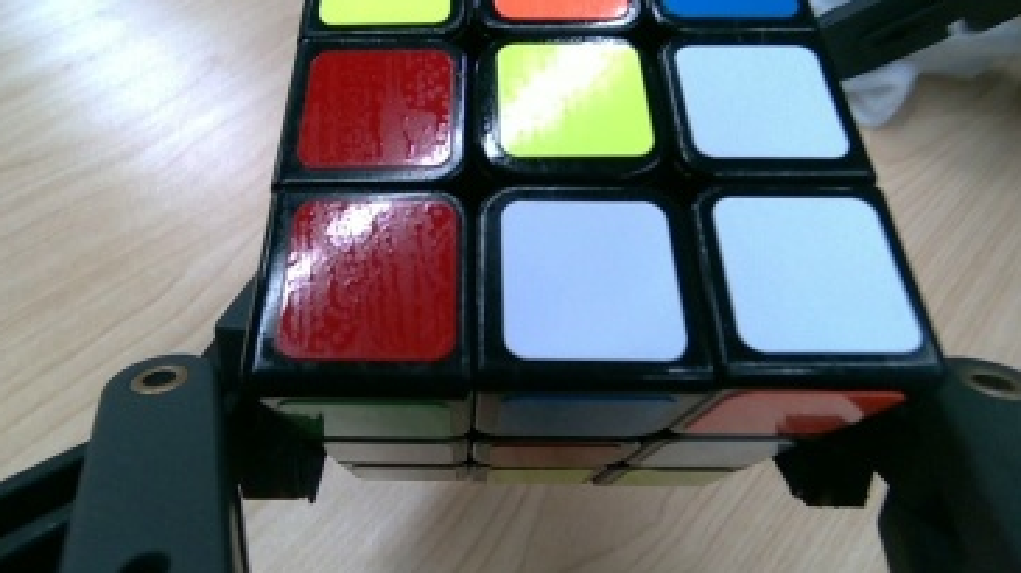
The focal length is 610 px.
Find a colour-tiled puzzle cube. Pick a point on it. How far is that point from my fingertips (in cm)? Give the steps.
Where the fingertips would meet: at (518, 294), depth ~ 11.4 cm
Colour-tiled puzzle cube: at (588, 289), depth ~ 6.3 cm
Forward = object depth - fingertip depth = 6.3 - 11.4 = -5.1 cm
Right of the fingertips ~ 0.3 cm
Down from the fingertips ~ -0.4 cm
Distance = sqrt(forward**2 + right**2 + down**2) = sqrt((-5.1)**2 + 0.3**2 + (-0.4)**2) = 5.1 cm
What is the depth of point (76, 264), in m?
0.19
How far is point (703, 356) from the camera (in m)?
0.06
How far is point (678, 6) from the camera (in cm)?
7.9
